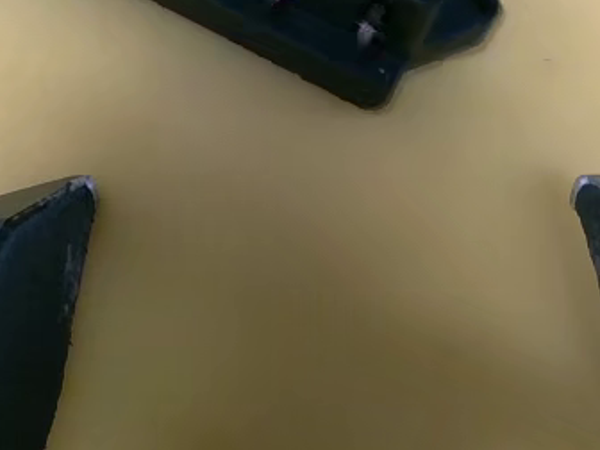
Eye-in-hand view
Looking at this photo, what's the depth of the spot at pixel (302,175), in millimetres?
112 mm

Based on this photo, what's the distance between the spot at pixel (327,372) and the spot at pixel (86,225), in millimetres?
38 mm

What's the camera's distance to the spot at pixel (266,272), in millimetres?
103 mm

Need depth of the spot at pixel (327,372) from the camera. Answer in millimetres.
98 mm

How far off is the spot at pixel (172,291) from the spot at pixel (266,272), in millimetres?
14 mm

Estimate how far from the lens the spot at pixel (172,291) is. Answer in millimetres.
99 mm

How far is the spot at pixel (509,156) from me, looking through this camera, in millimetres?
119 mm

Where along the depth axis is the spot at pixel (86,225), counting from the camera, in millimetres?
95 mm

